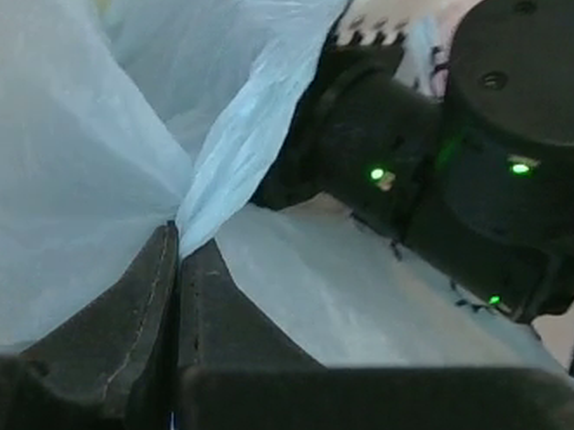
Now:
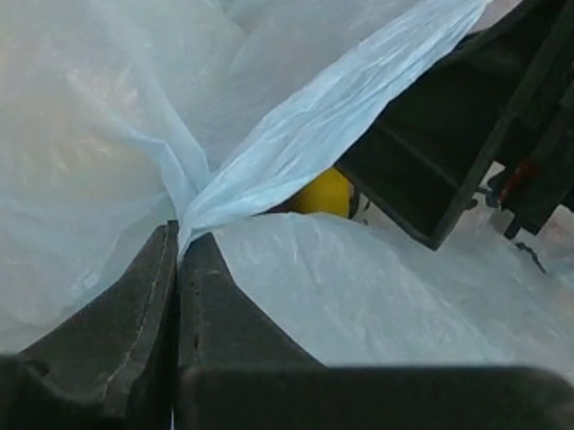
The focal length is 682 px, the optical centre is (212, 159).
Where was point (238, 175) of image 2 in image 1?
moved
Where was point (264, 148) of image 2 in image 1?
moved
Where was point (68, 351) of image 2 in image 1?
on the gripper
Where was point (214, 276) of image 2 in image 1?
on the gripper
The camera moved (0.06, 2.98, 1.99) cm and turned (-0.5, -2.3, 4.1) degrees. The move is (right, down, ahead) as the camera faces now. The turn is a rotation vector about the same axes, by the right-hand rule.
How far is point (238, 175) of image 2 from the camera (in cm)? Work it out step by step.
In image 1: it moved, so can't triangulate
Estimated depth ≈ 14.4 cm
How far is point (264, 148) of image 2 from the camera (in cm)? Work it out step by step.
In image 1: it moved, so can't triangulate
Estimated depth ≈ 14.7 cm
